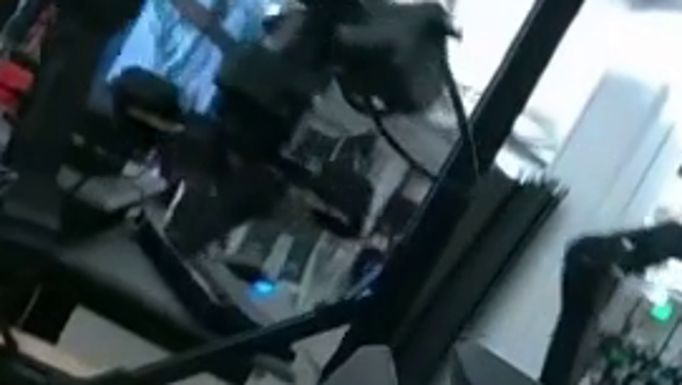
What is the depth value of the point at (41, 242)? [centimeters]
71.2 cm.

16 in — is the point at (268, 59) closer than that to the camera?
No.

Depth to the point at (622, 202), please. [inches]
179.4 in.

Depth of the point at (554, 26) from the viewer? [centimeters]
77.5 cm.

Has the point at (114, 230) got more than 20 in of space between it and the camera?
Yes.

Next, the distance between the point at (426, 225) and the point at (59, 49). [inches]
14.7 in.

